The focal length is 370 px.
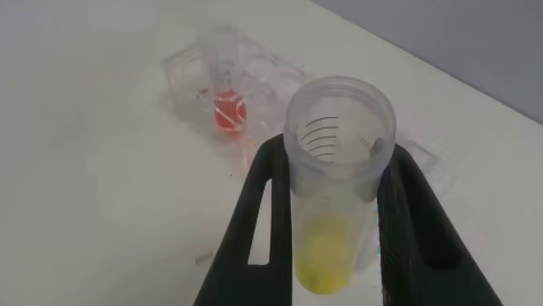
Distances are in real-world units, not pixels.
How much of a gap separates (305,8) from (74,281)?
0.425 m

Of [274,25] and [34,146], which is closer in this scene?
[34,146]

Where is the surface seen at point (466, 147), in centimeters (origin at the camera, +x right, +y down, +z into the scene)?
(19.6, -0.6, 35.5)

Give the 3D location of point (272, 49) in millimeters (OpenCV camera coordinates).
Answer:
(2, -128, 464)

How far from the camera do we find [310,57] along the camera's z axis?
17.77 inches

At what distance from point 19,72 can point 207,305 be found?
1.601 ft

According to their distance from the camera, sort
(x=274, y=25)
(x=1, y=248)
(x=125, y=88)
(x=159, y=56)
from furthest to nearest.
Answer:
(x=274, y=25) > (x=159, y=56) > (x=125, y=88) > (x=1, y=248)

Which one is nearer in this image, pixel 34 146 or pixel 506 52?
pixel 506 52

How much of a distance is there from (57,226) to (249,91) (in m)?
0.199

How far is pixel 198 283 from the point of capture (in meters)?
0.287

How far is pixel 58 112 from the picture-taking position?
1.345 feet

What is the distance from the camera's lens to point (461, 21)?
1.226ft

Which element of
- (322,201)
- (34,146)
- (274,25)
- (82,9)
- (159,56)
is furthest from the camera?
(82,9)

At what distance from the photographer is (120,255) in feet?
1.001

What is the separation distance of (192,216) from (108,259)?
2.86 inches

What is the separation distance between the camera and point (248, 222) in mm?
93

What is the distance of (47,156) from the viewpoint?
1.224ft

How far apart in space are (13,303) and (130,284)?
0.085 m

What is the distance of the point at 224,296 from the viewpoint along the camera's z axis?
2.91 inches

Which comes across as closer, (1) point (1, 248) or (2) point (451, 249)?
(2) point (451, 249)

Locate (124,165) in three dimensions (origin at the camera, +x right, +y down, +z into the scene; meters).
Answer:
(-0.138, 0.012, 0.361)

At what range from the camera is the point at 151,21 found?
50.9 cm

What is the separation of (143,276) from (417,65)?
1.211ft
